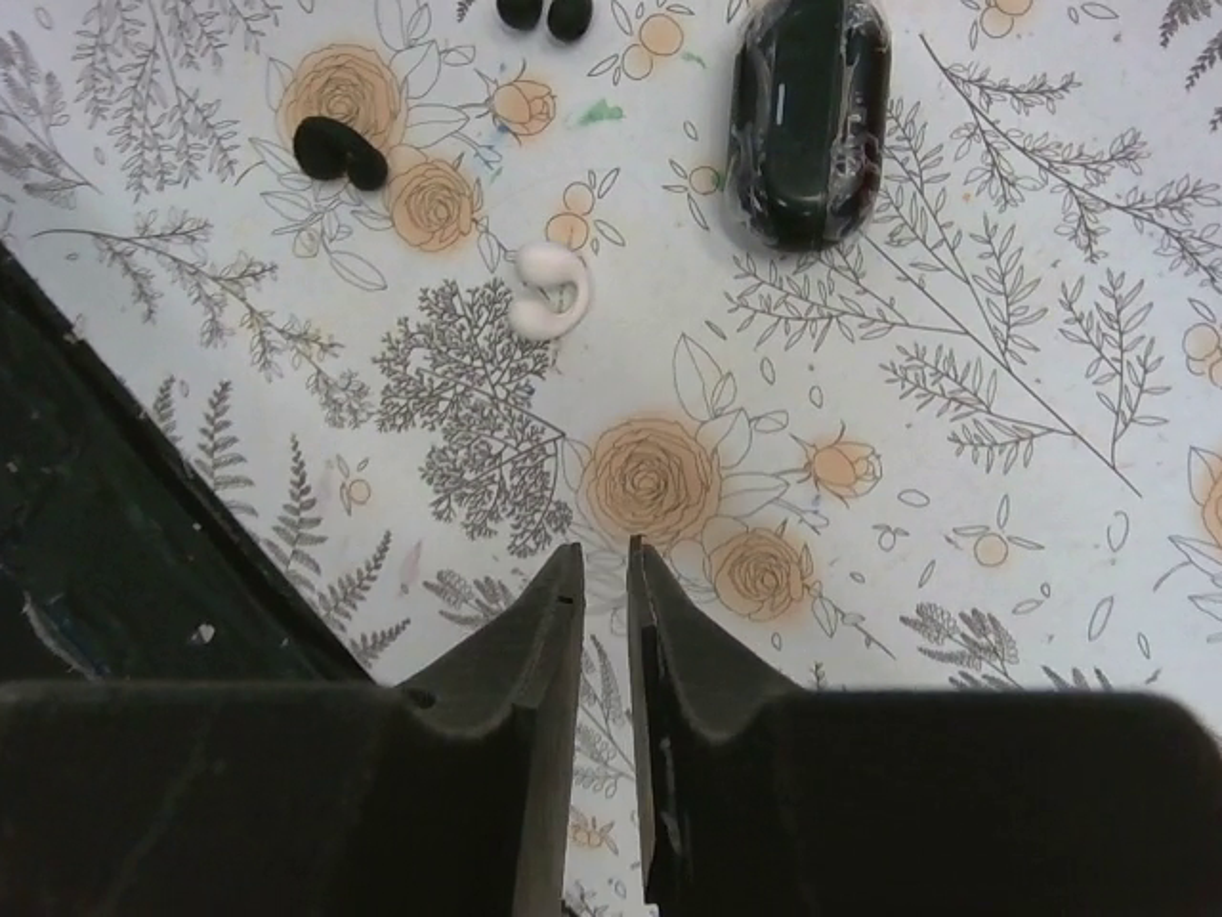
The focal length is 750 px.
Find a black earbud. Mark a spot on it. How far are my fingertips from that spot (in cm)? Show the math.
Where the fingertips would meet: at (604, 563), depth ≈ 14.9 cm
Black earbud: at (329, 151), depth ≈ 21.3 cm
Forward = object depth − fingertip depth = 21.3 − 14.9 = 6.4 cm
Right of the fingertips ≈ -7.9 cm
Down from the fingertips ≈ -10.9 cm
Total distance = √(forward² + right² + down²) = √(6.4² + (-7.9)² + (-10.9)²) = 14.9 cm
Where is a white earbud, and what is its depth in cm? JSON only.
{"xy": [545, 262], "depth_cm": 21.7}
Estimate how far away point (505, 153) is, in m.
0.221
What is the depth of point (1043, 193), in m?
0.201
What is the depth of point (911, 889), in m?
0.030
